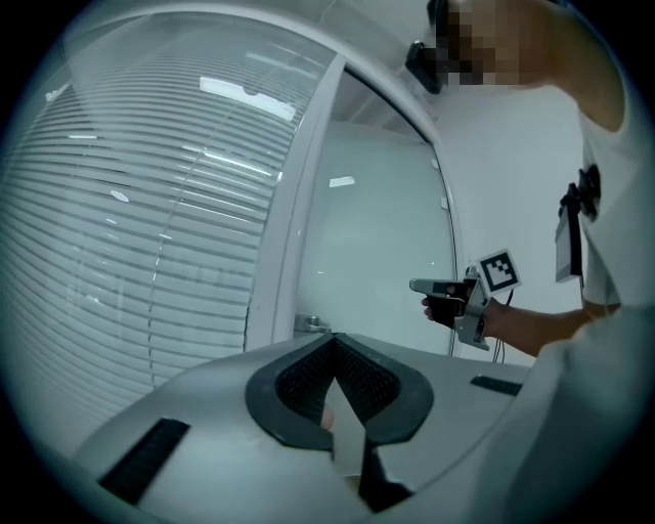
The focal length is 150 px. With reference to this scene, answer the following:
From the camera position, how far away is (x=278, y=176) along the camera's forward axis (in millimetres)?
259

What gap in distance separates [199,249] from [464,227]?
130.6 cm

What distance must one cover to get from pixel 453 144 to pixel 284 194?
1.61 m

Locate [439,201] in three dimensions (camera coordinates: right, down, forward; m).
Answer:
(0.651, -0.348, 0.762)

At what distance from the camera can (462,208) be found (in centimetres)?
87.2

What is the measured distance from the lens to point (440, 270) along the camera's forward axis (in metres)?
0.66

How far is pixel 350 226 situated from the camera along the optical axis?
1.501ft

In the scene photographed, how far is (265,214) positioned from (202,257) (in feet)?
0.41

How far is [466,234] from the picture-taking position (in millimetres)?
832

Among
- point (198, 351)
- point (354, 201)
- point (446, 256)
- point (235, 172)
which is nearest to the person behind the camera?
point (198, 351)

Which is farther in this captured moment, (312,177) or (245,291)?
(312,177)

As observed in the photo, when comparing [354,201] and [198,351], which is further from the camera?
[354,201]

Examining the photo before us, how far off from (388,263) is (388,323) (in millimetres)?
199

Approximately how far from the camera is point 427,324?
570 mm

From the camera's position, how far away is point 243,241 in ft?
0.75

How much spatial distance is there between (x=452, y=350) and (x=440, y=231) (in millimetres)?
644

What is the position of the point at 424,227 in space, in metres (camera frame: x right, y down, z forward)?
(0.425, -0.145, 0.617)

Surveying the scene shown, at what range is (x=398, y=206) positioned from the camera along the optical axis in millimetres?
557

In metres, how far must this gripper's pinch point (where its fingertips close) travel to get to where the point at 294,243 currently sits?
0.18

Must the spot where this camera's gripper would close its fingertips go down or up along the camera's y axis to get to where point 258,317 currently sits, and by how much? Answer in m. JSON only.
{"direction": "down", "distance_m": 0.037}

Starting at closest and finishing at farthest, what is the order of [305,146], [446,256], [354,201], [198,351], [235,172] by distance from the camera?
1. [198,351]
2. [235,172]
3. [305,146]
4. [354,201]
5. [446,256]

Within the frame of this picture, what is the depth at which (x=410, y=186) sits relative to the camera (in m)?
0.62

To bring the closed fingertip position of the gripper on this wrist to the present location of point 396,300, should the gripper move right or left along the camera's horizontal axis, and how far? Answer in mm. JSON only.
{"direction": "right", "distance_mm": 221}

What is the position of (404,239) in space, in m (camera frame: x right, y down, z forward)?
(0.284, -0.076, 0.541)

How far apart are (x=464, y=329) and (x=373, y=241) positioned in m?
0.35

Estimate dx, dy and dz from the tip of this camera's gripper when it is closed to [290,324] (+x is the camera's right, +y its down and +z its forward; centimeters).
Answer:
(-7.2, 5.4, 13.2)

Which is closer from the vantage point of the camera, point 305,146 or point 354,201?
point 305,146
